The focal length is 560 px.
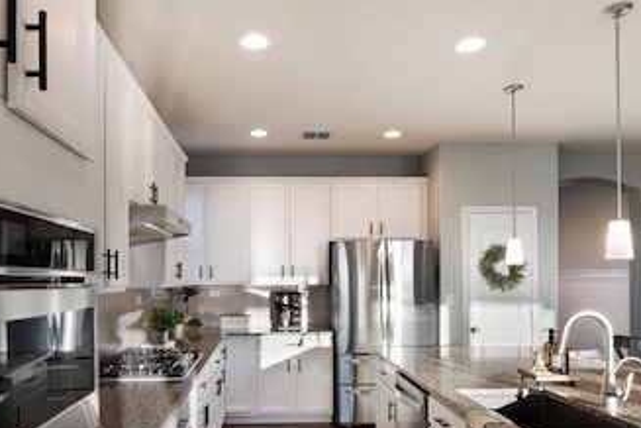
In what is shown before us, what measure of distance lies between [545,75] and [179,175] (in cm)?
267

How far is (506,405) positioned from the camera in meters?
2.46

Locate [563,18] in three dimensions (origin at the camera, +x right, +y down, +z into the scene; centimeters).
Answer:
(119, -93, 300)

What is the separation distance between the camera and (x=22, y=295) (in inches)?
27.3

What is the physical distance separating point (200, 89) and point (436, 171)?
2.62 meters

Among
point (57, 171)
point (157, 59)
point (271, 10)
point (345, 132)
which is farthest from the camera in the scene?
point (345, 132)

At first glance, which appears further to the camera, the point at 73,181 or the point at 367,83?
the point at 367,83

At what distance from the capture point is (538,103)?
4352mm

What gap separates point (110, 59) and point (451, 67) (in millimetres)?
2059

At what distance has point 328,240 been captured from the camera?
550cm

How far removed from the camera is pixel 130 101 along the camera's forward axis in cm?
274

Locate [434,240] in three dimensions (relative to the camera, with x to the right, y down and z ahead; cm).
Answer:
(109, 29, 550)

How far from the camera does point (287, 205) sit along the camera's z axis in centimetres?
552

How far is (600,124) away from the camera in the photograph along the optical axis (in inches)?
196

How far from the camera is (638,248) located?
249 inches

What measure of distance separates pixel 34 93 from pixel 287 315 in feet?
15.2

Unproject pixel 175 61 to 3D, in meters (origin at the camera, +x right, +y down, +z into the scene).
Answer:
(-0.86, -0.86, 3.34)

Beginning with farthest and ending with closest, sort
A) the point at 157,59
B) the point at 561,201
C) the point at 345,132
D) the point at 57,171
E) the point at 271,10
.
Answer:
the point at 561,201 → the point at 345,132 → the point at 157,59 → the point at 271,10 → the point at 57,171

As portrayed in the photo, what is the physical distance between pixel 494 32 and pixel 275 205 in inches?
113

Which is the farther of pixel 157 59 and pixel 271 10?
pixel 157 59

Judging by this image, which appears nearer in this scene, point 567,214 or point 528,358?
point 528,358

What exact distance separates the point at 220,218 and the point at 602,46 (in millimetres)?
3403

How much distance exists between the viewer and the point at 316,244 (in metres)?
5.50
